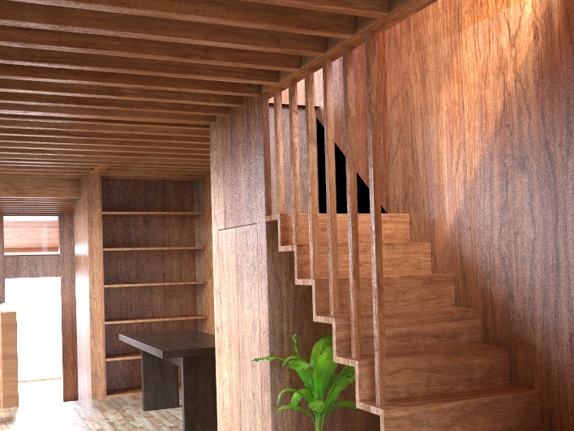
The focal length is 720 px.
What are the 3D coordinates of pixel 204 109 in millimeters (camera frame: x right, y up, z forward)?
(-524, 669, 4617)

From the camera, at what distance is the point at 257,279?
13.7ft

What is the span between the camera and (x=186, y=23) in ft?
10.3

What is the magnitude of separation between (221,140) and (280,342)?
4.80 feet

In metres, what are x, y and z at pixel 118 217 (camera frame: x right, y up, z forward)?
(-1.84, -0.02, 7.88)

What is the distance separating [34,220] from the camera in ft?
31.5

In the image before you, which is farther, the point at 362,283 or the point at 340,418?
the point at 340,418

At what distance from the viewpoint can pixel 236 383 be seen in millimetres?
4528

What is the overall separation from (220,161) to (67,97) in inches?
41.4

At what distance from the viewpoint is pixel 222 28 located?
320cm

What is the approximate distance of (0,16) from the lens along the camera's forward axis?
283cm

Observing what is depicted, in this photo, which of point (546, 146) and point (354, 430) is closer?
point (546, 146)

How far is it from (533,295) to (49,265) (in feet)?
25.0

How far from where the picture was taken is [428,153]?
406 centimetres

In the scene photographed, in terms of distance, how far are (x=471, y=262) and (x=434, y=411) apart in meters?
0.97

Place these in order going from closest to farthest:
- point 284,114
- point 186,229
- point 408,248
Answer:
point 408,248, point 284,114, point 186,229

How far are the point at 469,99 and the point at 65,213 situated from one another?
23.5 feet

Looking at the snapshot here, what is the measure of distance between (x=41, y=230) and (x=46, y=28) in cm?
714

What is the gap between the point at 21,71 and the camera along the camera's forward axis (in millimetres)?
3653

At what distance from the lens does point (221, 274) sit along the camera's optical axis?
478cm

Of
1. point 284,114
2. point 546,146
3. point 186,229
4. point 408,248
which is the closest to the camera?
point 546,146

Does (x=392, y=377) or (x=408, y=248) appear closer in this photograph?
(x=392, y=377)

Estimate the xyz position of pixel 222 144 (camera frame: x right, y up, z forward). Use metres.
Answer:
(-0.42, 0.46, 4.76)
